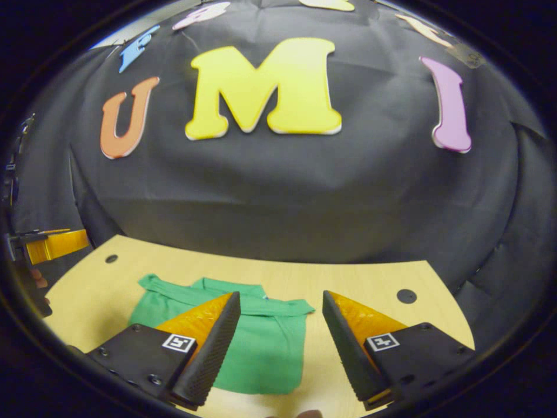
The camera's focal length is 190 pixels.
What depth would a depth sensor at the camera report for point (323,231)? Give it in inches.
17.6 inches
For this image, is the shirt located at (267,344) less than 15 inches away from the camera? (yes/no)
Yes
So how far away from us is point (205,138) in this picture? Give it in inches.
15.3 inches
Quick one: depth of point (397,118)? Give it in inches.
11.9 inches
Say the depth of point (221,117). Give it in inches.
14.5 inches
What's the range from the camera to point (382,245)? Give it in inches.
17.5 inches
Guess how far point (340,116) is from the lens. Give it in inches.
13.0 inches
